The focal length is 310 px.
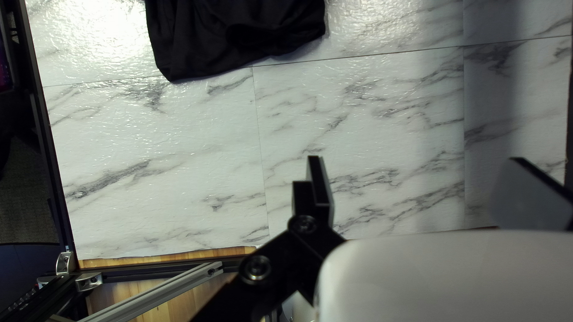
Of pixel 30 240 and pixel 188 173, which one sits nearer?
pixel 188 173

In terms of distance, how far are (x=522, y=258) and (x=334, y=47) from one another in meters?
0.423

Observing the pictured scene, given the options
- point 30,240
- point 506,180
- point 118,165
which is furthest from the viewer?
point 30,240

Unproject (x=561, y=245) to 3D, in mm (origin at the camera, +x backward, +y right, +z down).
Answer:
(-76, 69, 20)

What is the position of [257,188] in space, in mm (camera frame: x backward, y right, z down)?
(-482, -30, 40)

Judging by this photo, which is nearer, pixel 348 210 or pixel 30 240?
pixel 348 210

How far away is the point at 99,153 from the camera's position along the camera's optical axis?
0.472 meters

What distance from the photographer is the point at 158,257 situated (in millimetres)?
499

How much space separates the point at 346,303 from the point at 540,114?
1.841ft

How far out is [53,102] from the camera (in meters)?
0.459

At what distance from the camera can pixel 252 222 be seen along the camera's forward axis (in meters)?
0.491

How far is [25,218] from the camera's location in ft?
4.677

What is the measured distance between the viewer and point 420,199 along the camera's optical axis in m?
0.487

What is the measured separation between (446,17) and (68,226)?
645mm

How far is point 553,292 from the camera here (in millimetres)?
65

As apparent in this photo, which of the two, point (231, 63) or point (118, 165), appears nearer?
point (231, 63)

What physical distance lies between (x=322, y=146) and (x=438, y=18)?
243mm

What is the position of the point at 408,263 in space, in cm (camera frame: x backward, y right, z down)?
(-7.2, 3.0, 2.3)

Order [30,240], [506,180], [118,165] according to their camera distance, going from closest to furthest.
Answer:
[506,180] < [118,165] < [30,240]

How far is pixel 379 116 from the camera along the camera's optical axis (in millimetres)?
467

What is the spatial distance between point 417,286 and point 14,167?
1739 millimetres

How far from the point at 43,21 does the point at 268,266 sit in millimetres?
529

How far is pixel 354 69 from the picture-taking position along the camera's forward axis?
0.456 metres
